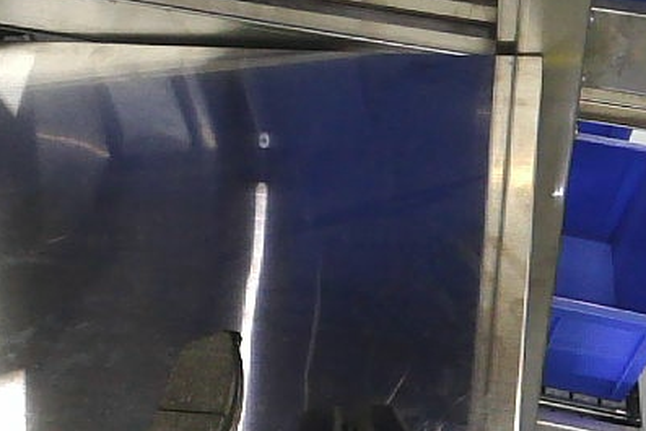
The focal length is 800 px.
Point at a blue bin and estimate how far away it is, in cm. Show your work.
Pixel: (606, 218)
Opposite edges: (610, 397), (642, 147)
Span in the image = √((642 − 610)² + (397 − 147)²) = 252 px
Real span ≈ 36.7 cm
Depth = focal length × real span / span in the image = 800 × 36.7 / 252 = 116.5 cm
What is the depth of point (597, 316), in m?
0.928
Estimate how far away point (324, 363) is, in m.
0.400
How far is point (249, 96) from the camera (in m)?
0.586
